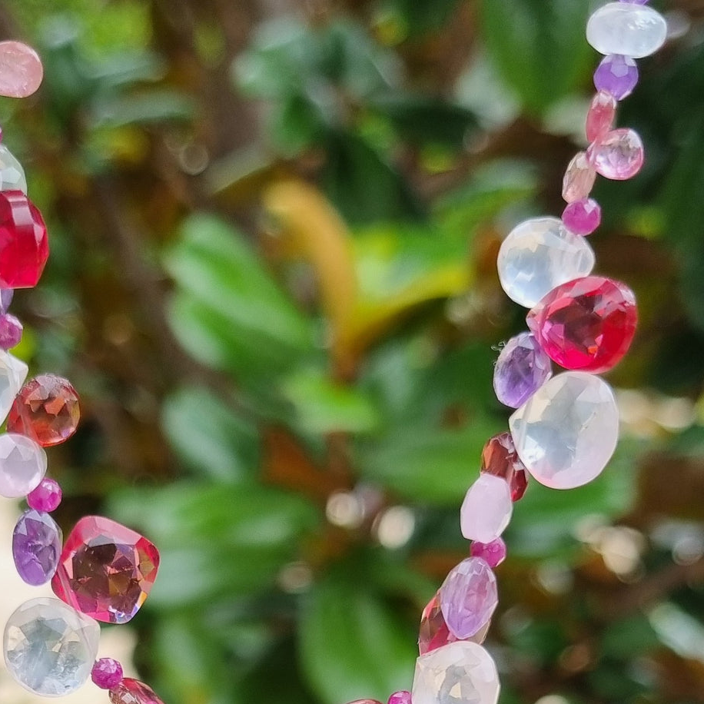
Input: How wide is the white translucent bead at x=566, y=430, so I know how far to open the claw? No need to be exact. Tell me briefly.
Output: The white translucent bead at x=566, y=430 has a width of 12 mm.
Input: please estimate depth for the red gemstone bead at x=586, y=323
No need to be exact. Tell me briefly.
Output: The z-distance from the camera to the red gemstone bead at x=586, y=323 is 140 mm.
